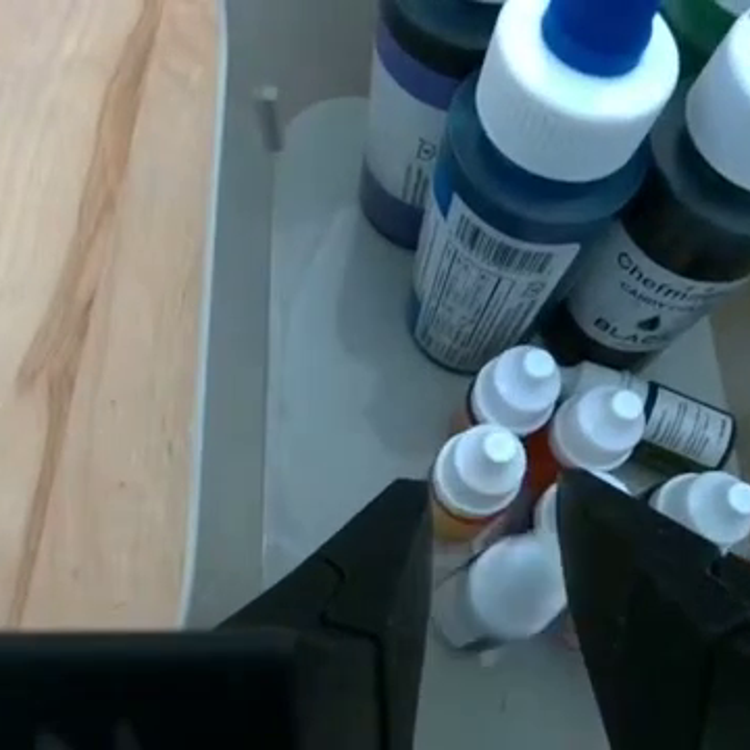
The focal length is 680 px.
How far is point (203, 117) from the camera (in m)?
0.20
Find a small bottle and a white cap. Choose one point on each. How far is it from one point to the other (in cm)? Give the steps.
Small bottle: pixel (544, 159), depth ≈ 10.6 cm
White cap: pixel (517, 386), depth ≈ 13.0 cm
Gap across the image ≈ 3.6 cm
Depth gap = 13.0 - 10.6 = 2.4 cm
Straight-line distance = √(gap across the image² + depth gap²) = √(3.6² + 2.4²) = 4.3 cm
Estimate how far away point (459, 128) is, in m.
0.12
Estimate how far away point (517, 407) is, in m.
0.13
